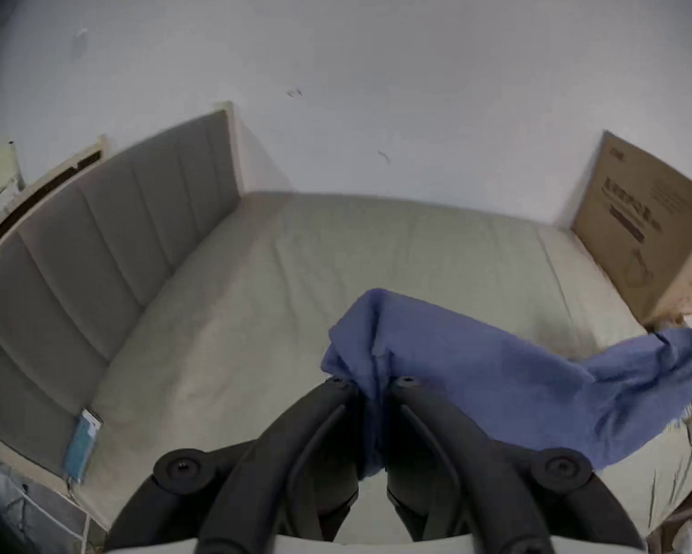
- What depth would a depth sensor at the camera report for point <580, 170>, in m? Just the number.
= 0.701
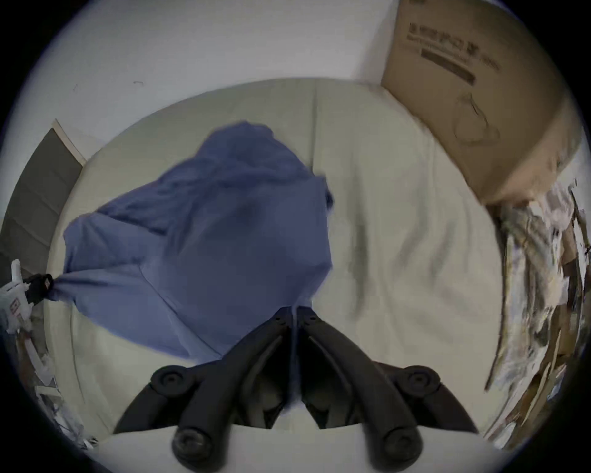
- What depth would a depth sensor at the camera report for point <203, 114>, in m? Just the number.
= 0.313
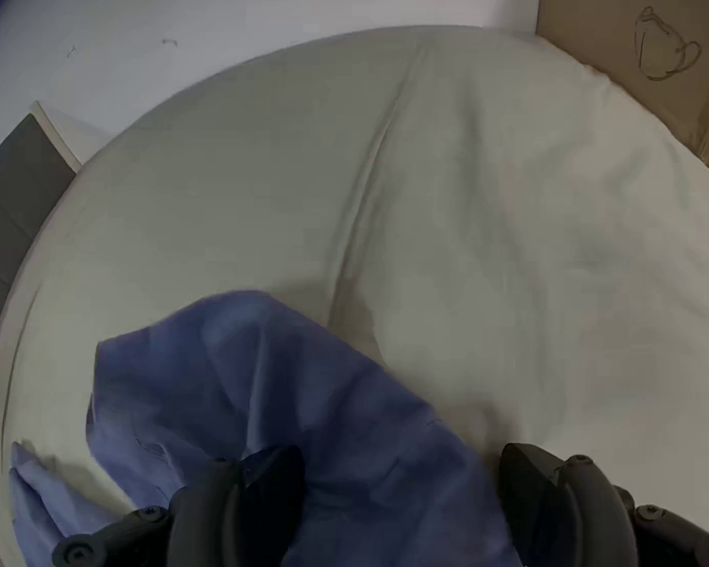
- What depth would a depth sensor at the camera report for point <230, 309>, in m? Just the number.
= 0.119
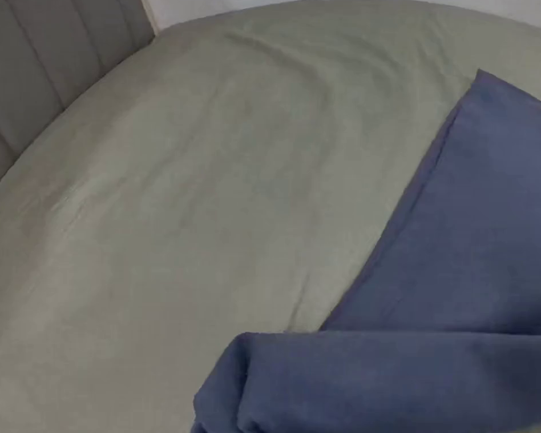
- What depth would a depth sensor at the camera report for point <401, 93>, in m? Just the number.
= 0.282
